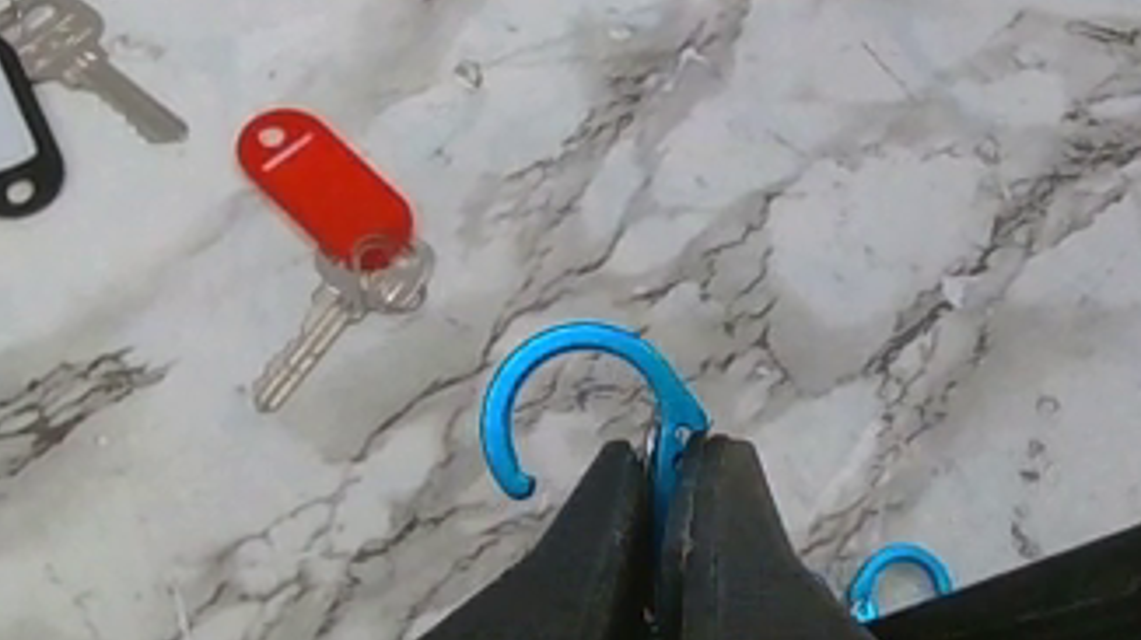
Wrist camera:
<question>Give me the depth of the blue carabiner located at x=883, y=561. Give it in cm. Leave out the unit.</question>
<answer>31.1</answer>
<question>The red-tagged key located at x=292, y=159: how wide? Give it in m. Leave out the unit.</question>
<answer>0.021</answer>
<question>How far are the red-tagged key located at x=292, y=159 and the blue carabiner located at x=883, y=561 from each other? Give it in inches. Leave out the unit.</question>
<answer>6.6</answer>
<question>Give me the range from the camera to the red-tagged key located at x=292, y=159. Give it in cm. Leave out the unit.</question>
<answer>32.3</answer>
